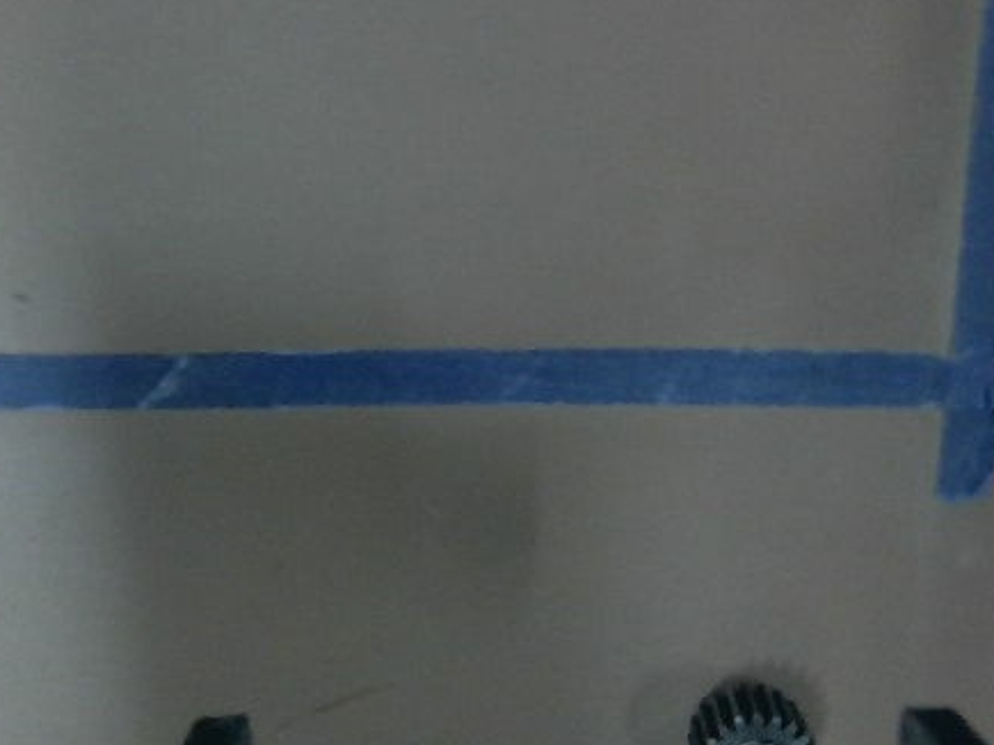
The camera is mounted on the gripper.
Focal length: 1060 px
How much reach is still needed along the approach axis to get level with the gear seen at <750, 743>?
0.029 m
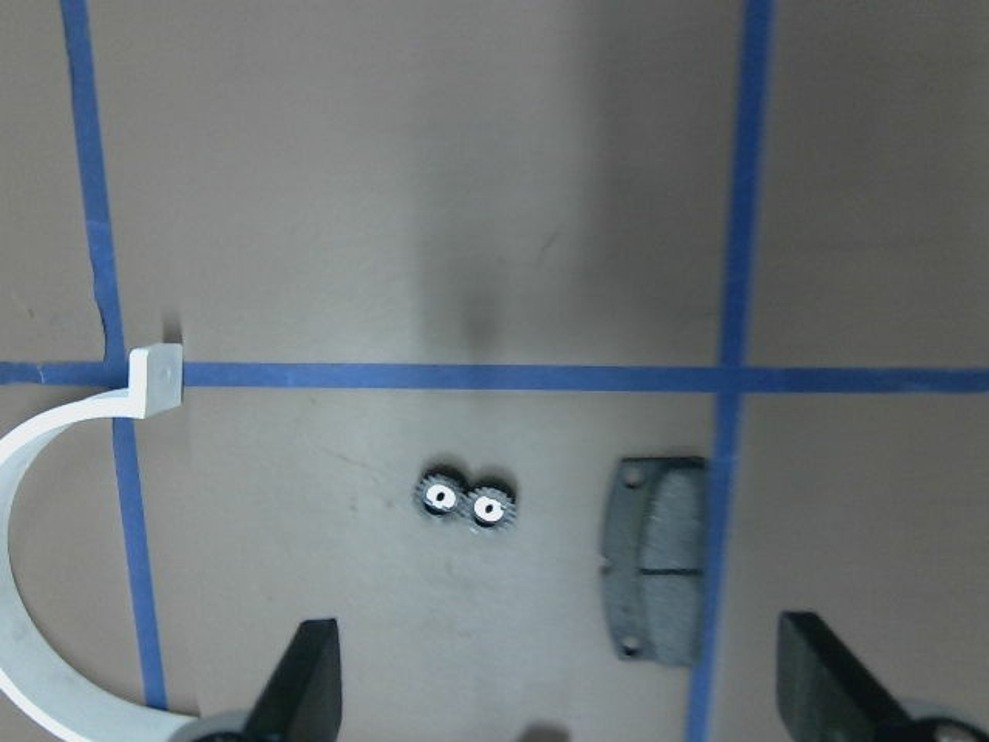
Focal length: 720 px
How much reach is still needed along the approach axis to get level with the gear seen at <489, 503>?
0.127 m
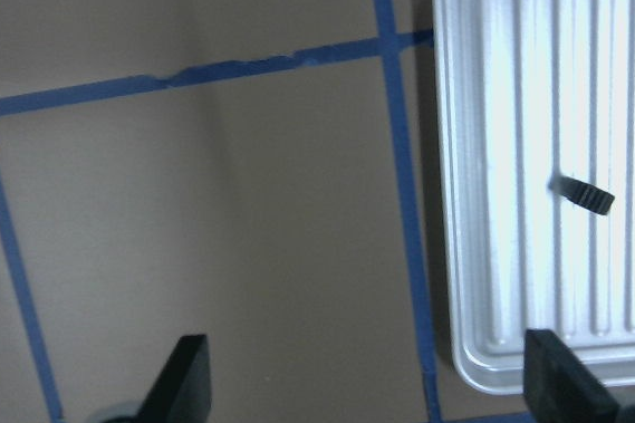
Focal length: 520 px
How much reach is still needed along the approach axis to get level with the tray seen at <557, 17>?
0.134 m
